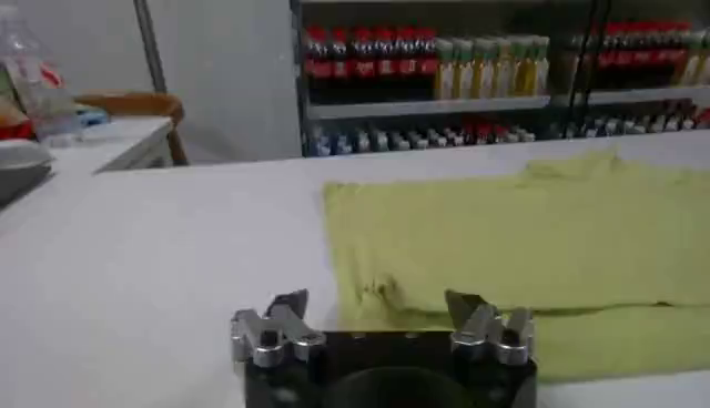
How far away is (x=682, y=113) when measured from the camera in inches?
62.63

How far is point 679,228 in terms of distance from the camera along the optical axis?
1.155 ft

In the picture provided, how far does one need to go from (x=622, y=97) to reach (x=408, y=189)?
137.6cm

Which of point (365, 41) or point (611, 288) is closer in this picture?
point (611, 288)

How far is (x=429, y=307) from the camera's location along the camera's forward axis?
26.3 cm

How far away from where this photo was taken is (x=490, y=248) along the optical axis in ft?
1.088

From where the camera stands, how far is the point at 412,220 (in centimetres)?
38.2

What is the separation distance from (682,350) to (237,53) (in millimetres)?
1783

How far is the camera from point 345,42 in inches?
47.24

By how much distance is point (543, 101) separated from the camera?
53.01 inches

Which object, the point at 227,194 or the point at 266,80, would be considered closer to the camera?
the point at 227,194

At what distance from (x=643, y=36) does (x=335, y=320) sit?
1.690 m

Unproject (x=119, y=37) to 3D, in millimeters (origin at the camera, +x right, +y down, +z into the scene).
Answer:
(-1025, -741, 1568)

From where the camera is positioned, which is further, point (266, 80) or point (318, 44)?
point (266, 80)

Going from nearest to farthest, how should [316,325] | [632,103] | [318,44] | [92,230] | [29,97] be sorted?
[316,325]
[92,230]
[29,97]
[318,44]
[632,103]

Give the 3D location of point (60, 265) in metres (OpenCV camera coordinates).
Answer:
(-0.265, 0.051, 0.325)

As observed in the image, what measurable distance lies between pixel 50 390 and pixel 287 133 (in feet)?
5.530

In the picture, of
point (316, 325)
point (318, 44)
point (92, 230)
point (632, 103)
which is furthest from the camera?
point (632, 103)

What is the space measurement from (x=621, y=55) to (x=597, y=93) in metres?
0.166

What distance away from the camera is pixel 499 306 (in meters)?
0.262

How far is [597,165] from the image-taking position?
19.55 inches

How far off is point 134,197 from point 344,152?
0.922 metres

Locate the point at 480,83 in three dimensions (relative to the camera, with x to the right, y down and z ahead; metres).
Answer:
(0.443, -0.443, 1.296)
